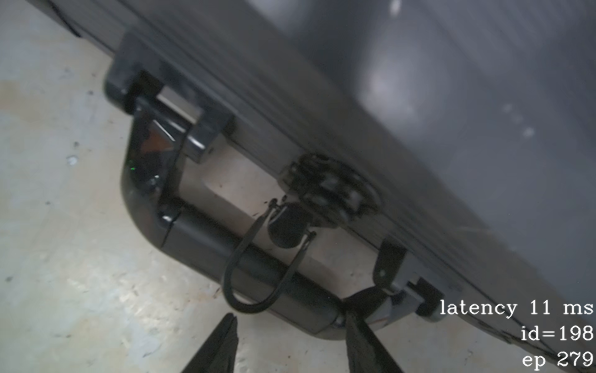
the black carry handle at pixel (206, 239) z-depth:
3.5 inches
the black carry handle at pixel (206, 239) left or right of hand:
left
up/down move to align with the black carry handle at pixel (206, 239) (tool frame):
1.2 inches up
